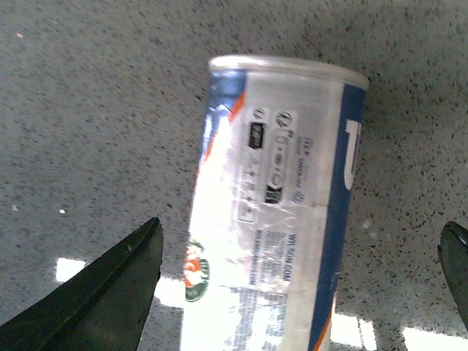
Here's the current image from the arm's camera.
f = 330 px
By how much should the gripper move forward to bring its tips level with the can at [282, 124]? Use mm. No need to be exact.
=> Approximately 37 mm.
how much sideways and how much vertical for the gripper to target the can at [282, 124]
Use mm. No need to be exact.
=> You'd go 2 mm to the left and 17 mm up.
